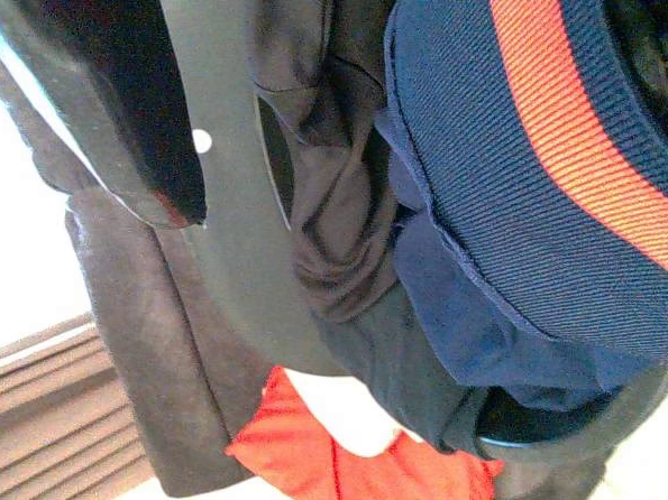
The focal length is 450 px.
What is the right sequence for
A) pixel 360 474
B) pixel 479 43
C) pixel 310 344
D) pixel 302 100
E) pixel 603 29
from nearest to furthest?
pixel 603 29, pixel 479 43, pixel 302 100, pixel 310 344, pixel 360 474

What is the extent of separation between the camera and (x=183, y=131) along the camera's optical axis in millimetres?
81

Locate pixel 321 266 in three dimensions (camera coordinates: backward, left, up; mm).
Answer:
(-272, 8, -10)

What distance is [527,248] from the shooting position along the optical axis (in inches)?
4.23

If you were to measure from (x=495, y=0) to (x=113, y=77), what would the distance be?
0.227 feet

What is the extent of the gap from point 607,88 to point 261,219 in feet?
1.03

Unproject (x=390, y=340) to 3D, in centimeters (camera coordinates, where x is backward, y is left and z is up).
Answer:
(-27.6, -3.4, -5.5)

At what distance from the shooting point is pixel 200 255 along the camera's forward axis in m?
0.40

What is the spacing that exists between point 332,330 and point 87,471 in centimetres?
110.5

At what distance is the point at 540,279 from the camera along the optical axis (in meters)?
0.11

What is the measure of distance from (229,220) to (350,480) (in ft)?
1.51

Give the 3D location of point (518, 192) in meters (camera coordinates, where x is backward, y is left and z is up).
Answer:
(-0.100, -0.040, 0.013)

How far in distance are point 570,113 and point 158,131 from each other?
7.1 cm

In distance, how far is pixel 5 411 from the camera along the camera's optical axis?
3.384ft

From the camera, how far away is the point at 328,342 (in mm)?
325

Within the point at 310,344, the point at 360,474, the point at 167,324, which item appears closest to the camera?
the point at 310,344

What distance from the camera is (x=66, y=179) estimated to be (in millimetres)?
925

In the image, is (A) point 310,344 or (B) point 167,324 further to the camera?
(B) point 167,324

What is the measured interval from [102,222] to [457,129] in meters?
0.95

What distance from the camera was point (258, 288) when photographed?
0.39 meters

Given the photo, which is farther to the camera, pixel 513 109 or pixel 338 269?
pixel 338 269

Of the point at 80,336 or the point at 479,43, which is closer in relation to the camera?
the point at 479,43

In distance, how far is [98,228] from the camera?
913mm
